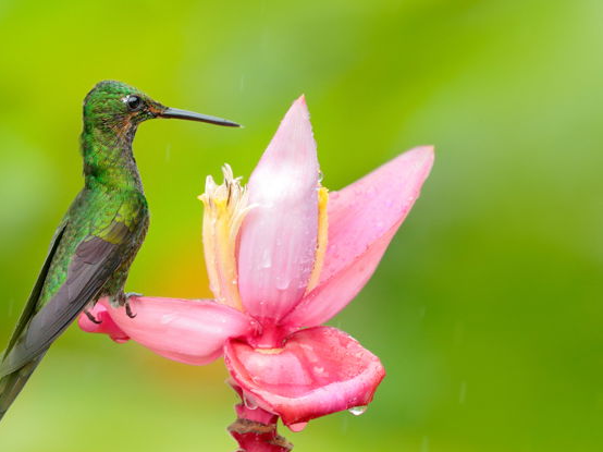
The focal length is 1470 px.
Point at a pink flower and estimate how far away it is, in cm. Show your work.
Location: (282, 277)
Edge pixels: (226, 365), (413, 149)
Apparent span = sqrt((413 - 226)^2 + (365 - 149)^2) = 286 px
Actual span: about 8.7 cm
Depth = focal length * actual span / apparent span = 1470 * 8.7 / 286 = 44.7 cm
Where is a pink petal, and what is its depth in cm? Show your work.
Location: (280, 220)
Edge pixels: (265, 322), (302, 96)
Apparent span = sqrt((302 - 265)^2 + (322 - 96)^2) = 229 px
Actual span: about 7.1 cm
Depth = focal length * actual span / apparent span = 1470 * 7.1 / 229 = 45.6 cm
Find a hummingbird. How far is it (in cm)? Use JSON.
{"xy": [82, 244], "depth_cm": 44.4}
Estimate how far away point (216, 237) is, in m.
0.472
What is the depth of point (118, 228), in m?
0.442
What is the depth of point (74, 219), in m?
0.458
